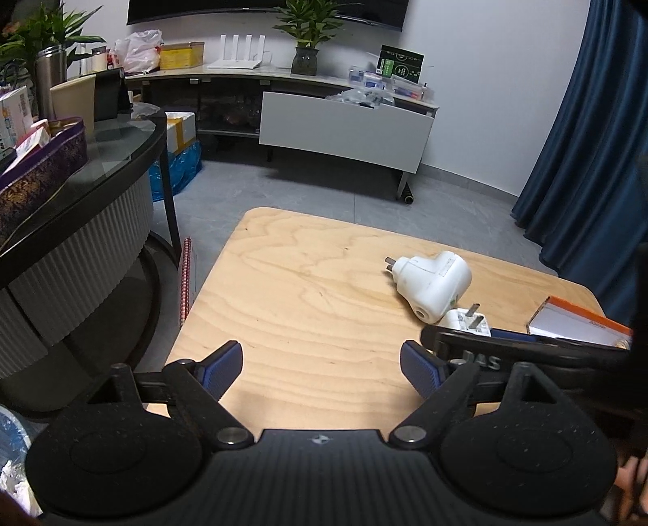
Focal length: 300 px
Measured from the camera, the point at <122, 312> is 59 cm away.
Measured from the camera, the point at <369, 282> is 29 cm away.
Measured from the camera, the point at <107, 259> is 34 cm away.
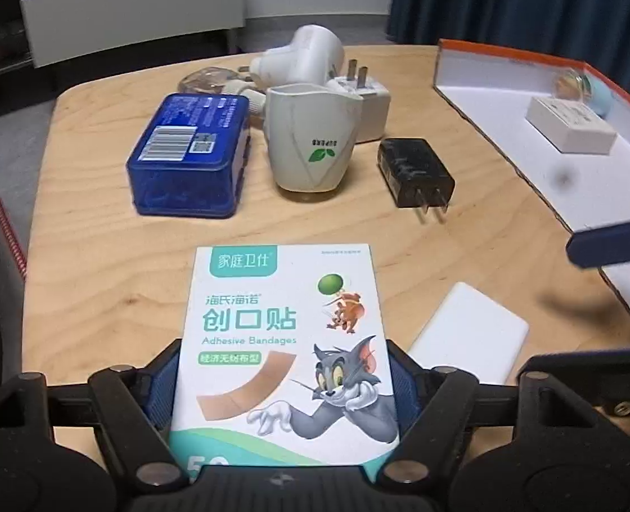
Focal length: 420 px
Measured from the camera, the point at <253, 98> is 26 cm away.
Measured from the camera, the point at <576, 191> is 26 cm away.
Measured from the camera, the point at <83, 76> is 112 cm away.
